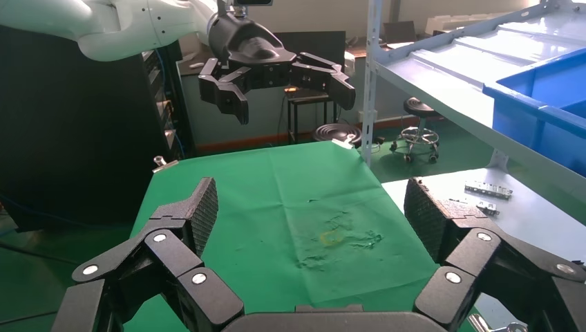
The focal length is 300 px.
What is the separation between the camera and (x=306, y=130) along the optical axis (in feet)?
8.177

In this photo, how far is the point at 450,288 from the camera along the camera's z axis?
7.6 centimetres

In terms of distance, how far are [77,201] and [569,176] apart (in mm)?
2111

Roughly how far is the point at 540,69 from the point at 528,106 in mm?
114

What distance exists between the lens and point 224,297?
0.076 metres

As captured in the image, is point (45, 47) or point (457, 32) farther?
point (45, 47)

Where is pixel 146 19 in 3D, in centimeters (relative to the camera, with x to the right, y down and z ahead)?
(-24.8, -25.0, 49.8)

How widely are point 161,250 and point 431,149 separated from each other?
2414mm

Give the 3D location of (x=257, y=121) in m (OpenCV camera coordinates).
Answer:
(-0.298, -0.380, 2.390)

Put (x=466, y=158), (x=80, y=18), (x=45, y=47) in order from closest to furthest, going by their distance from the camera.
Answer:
(x=80, y=18) → (x=45, y=47) → (x=466, y=158)

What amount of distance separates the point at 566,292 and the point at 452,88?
533 mm

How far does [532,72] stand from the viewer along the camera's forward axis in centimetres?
39.0

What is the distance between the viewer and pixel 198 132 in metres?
2.348

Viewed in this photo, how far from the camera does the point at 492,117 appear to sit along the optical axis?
1.399 ft

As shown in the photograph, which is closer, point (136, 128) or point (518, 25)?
point (518, 25)

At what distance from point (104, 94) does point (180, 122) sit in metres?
0.651

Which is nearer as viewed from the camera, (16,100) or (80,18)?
(80,18)

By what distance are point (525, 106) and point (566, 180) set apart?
0.286 ft

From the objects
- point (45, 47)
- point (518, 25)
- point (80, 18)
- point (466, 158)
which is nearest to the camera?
point (80, 18)

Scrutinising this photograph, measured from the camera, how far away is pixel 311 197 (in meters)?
0.712

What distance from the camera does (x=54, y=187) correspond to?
1667mm

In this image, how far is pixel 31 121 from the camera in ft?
4.869

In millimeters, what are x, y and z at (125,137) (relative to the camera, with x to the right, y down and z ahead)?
(-918, -174, 1623)
